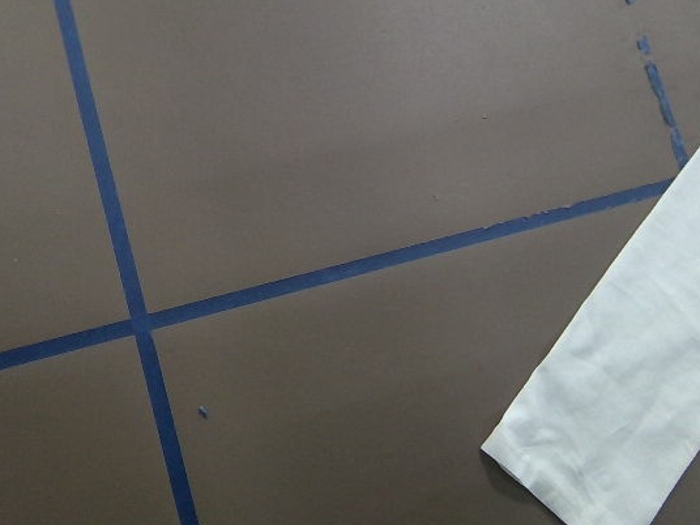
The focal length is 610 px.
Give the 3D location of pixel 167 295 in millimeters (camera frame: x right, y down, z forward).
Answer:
(-112, 21, 374)

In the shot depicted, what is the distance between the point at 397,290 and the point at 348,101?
5.27 inches

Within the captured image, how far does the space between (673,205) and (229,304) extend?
325 millimetres

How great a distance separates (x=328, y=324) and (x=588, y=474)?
0.197m

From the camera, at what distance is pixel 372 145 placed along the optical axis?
16.32 inches

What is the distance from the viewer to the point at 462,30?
0.442 meters

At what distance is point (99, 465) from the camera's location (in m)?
0.350

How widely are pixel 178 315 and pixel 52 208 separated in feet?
0.330

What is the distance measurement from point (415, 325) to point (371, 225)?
73mm

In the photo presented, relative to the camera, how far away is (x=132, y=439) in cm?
35.5

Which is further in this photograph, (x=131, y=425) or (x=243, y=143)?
(x=243, y=143)

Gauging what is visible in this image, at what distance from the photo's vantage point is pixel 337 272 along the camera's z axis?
0.395 metres

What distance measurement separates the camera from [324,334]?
0.386 m

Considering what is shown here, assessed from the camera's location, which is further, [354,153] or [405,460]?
[354,153]

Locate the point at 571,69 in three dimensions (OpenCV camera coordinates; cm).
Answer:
(16.3, -14.2, 45.2)

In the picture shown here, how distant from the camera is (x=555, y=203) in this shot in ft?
1.415

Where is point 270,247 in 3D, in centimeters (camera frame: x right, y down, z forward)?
(-5.1, -1.0, 39.0)

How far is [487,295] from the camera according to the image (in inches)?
16.14

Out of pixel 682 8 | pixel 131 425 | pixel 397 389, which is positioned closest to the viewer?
pixel 131 425

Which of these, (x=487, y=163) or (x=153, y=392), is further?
(x=487, y=163)

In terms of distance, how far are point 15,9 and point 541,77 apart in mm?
360

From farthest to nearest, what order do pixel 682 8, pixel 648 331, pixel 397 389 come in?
pixel 682 8
pixel 648 331
pixel 397 389

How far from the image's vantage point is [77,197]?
37.4cm
